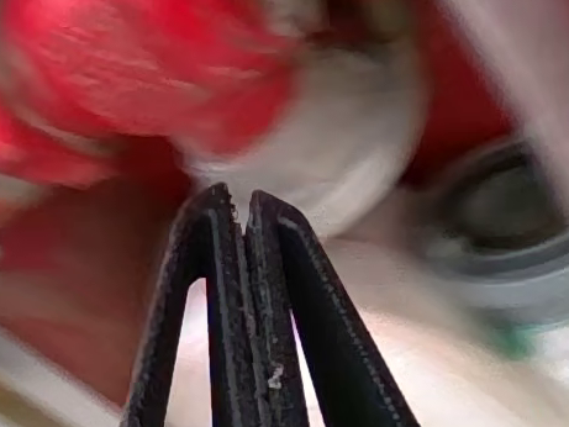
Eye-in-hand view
Comparing the surface at column 298, row 75 and the surface at column 520, row 354, the more distant object is the surface at column 520, row 354.
Of the surface at column 19, row 31 and the surface at column 532, row 269, the shallower in depth is the surface at column 19, row 31.
The depth of the surface at column 425, row 404 is forty-two centimetres.
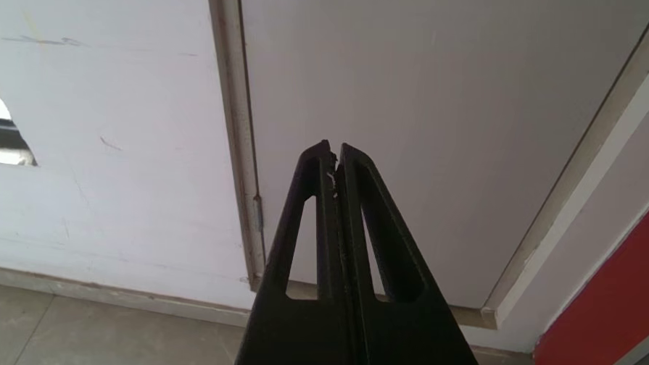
Comparing the surface at column 593, row 159 and the surface at column 67, row 321, the more distant object is the surface at column 67, row 321.
Of the surface at column 344, row 19 and the surface at column 49, row 350, the shallower in depth is the surface at column 344, row 19.
The depth of the surface at column 218, row 316 is one hundred nineteen centimetres.
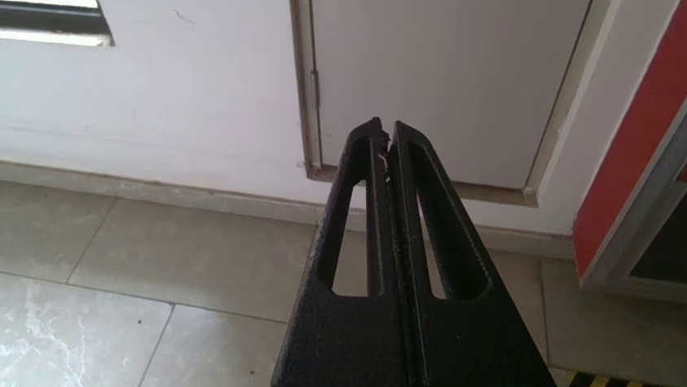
Comparing the surface at column 287, row 263 and the surface at column 403, row 102, the more distant object is the surface at column 287, row 263.
Of the surface at column 617, row 297 and the surface at column 390, row 49, the shallower in depth is the surface at column 390, row 49.
The depth of the surface at column 677, row 98 is eighty centimetres.
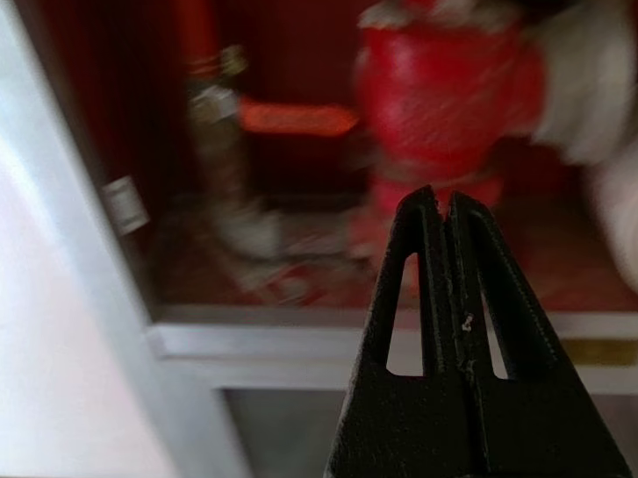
Comparing the surface at column 268, row 444 and the surface at column 112, row 108, the more distant object is the surface at column 268, row 444.
Of the surface at column 83, row 467 and the surface at column 354, row 158, the shallower in depth is the surface at column 354, row 158.
The depth of the surface at column 318, row 425 is forty-eight centimetres.
